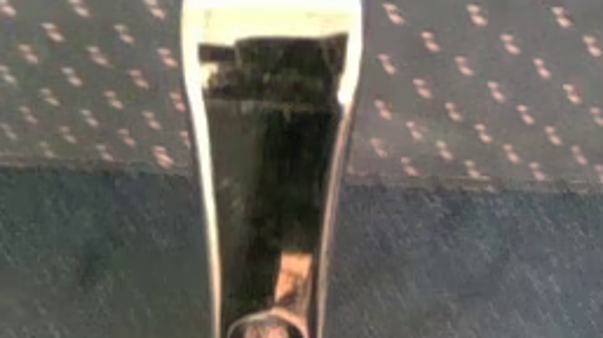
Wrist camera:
**Give an estimate of the distance between point 423,186 and point 378,76. I need it in centimeters.**
8.0 cm

**Tell me which of point 378,76 and point 444,233 is more distant from the lens.**
point 444,233

**How far apart, point to point, are point 444,233 and point 153,139 in centimeters?**
13.1 cm

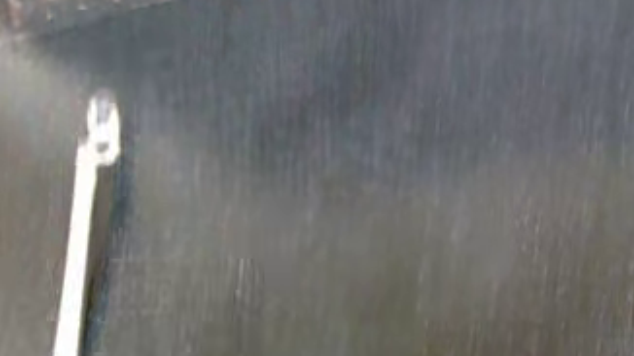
**Give an estimate of the distance between point 166,20 and the wrench at 84,244. I need it in centimeters.**
15.3 cm

**Tell me which of point 236,337 and the wrench at 84,244 is more distant from the lens.**
the wrench at 84,244

**How far apart, point to point, are point 615,121 and point 236,337 in centimeters?**
20.9 cm

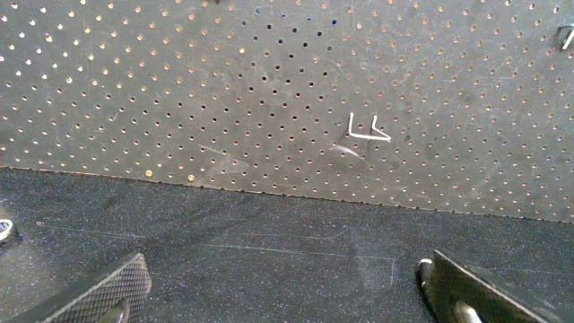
**Give an estimate of the distance between point 262,216 and point 408,106. I need it in centimeters.**
21.3 cm

**Tell me which of point 499,240 and point 558,53 is more distant from the lens.**
point 499,240

**How far apart, point to point, are point 407,165 and point 564,187 in centimeters?**
21.3 cm

